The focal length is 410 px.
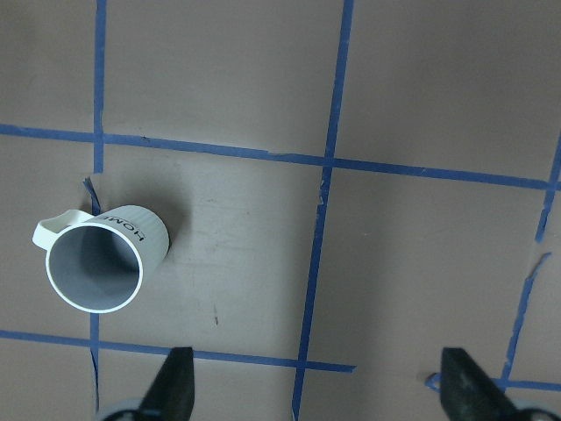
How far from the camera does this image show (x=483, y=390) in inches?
4.58

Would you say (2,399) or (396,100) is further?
(2,399)

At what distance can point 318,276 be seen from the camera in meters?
0.453

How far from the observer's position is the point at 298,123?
41.9 cm

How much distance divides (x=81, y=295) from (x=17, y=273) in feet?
0.460

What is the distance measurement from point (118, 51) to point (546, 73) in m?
0.431

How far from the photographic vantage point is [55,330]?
1.530 ft

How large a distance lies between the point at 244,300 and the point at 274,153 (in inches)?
6.59

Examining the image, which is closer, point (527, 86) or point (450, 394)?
point (450, 394)

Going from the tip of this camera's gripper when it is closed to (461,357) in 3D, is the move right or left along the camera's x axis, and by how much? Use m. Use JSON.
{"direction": "right", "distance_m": 0.047}

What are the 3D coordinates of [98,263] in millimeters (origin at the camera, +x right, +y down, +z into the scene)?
(-191, 53, 421)

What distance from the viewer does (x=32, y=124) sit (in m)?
0.419

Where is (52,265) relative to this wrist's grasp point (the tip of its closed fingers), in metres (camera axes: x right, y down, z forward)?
(-0.212, -0.011, 0.192)

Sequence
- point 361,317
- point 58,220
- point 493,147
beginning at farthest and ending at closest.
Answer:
point 361,317
point 493,147
point 58,220

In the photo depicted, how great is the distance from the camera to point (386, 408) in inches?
19.17

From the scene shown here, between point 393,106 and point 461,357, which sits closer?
point 461,357

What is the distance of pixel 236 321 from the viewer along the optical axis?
0.464 m

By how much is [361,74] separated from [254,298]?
0.265 metres

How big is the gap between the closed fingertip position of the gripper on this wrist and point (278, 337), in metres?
0.320

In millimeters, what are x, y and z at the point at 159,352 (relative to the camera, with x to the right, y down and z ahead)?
(-144, 163, 472)

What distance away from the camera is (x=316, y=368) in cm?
47.6

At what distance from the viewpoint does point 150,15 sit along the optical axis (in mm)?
399

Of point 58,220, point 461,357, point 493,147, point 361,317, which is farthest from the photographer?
point 361,317

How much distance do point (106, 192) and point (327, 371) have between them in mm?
321

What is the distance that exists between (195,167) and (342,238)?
175 mm

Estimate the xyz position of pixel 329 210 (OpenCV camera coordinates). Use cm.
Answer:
(5.0, -0.1, 43.8)

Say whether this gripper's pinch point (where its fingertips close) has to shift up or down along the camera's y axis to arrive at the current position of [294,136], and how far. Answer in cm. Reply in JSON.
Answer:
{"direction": "up", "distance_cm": 13.6}
